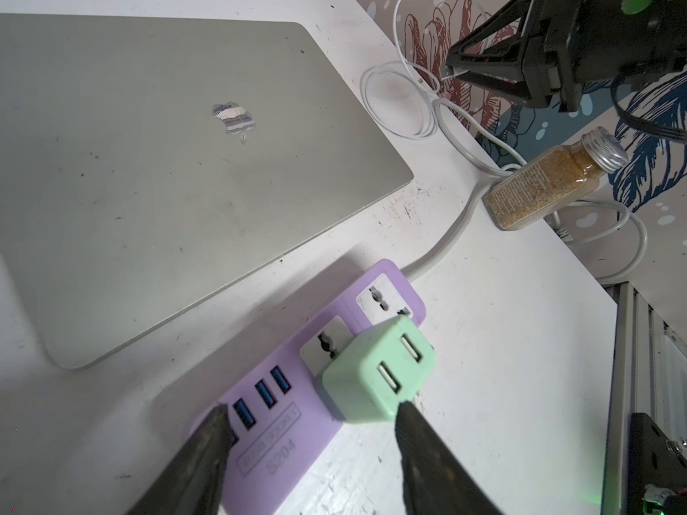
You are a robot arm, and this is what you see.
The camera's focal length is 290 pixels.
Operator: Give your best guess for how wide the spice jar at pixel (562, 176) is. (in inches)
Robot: 2.2 in
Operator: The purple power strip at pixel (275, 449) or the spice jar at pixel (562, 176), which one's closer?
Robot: the purple power strip
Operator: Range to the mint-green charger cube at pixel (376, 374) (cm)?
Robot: 11.5 cm
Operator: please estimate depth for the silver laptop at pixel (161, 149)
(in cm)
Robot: 18.6 cm
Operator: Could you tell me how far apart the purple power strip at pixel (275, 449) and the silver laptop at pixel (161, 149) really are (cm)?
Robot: 17.5 cm
